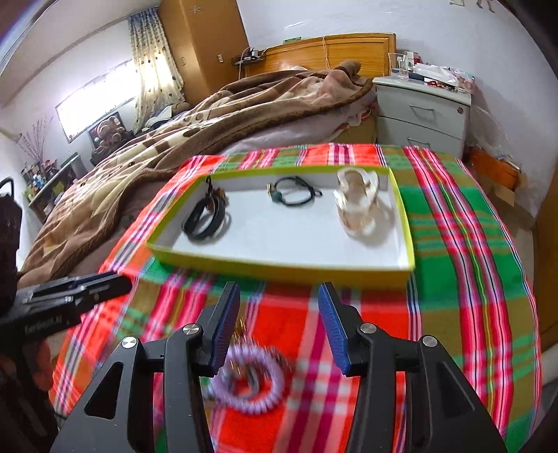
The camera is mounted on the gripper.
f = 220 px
### What's the depth to the point at 203,346?
It's 0.069 m away.

### What's the depth to the point at 282,361?
It's 0.130 m away.

### What's the depth to the point at 328,313?
It's 0.094 m away.

### What's the depth to the yellow-rimmed tray at 279,268?
It's 0.170 m away.

### What's the depth to the point at 103,243?
It's 0.413 m away.

### What's the depth to the point at 205,353?
It's 0.066 m away.

### Is the point at 419,128 further back in the scene than the point at 360,329?
Yes.

### Tell me how far it is between the yellow-rimmed tray at 279,268 and the point at 282,361.
I get 0.072 m.

